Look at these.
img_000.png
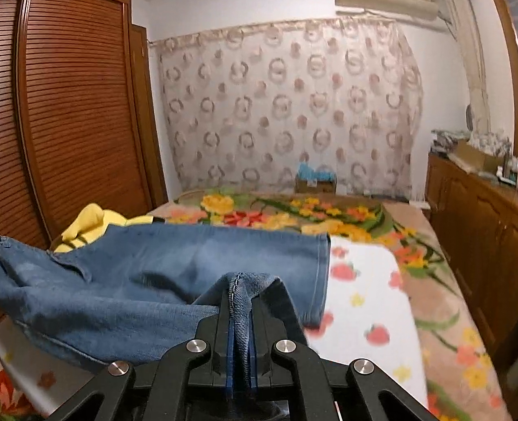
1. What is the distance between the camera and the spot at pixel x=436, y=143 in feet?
5
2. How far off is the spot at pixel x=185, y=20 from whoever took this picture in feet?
6
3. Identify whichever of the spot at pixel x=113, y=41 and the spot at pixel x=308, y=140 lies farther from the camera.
spot at pixel x=308, y=140
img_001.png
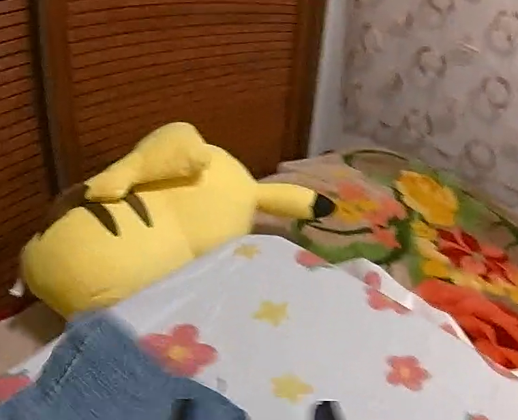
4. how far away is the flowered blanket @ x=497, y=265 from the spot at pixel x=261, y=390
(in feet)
3
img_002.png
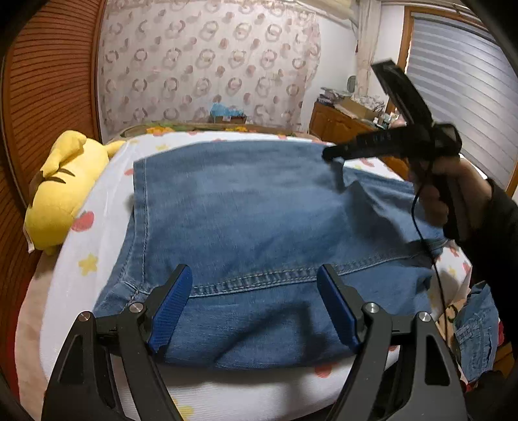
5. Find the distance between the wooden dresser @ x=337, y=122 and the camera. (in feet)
6
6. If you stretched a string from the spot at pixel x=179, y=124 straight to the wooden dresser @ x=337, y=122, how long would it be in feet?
5
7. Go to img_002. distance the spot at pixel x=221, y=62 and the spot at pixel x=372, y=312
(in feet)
7
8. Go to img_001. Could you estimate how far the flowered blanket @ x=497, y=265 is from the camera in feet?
3
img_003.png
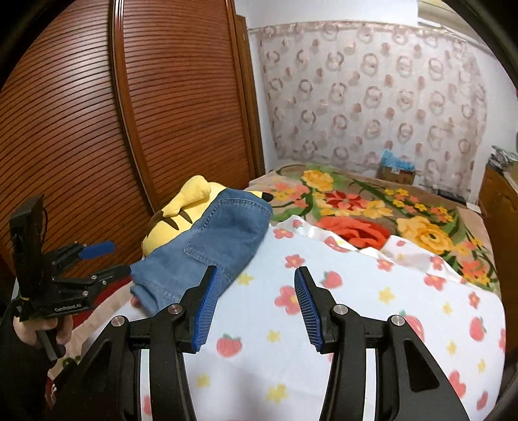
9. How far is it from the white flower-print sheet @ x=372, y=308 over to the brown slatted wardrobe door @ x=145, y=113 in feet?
3
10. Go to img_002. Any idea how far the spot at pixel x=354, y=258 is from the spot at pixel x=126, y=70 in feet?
7
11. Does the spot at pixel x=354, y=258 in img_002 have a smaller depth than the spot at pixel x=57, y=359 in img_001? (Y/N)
Y
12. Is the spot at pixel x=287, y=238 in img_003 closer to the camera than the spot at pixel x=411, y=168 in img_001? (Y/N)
Y
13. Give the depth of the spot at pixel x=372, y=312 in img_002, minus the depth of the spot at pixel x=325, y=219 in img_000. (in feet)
-3
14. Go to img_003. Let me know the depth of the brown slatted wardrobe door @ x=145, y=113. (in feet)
2
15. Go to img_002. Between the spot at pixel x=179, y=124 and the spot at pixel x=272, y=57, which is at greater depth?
spot at pixel x=272, y=57
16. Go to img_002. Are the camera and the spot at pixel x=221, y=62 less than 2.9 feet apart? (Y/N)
N
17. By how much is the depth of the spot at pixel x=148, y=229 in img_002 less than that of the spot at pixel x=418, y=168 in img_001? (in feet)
4
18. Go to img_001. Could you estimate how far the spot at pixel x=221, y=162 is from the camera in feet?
2
